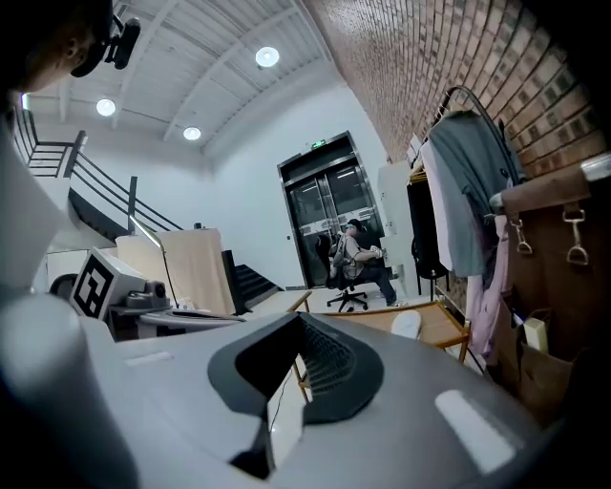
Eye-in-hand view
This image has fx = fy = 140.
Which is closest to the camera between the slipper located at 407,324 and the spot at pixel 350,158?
It looks like the slipper located at 407,324 is nearer.

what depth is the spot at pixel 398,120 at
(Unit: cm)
About 124.9 cm from the camera.

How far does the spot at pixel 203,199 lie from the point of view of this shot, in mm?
About 3896 mm.

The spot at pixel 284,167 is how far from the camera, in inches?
It's roughly 134.7 in from the lens.

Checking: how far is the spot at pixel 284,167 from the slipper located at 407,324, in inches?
About 150.2 in.

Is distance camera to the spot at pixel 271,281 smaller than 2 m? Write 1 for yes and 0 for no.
0

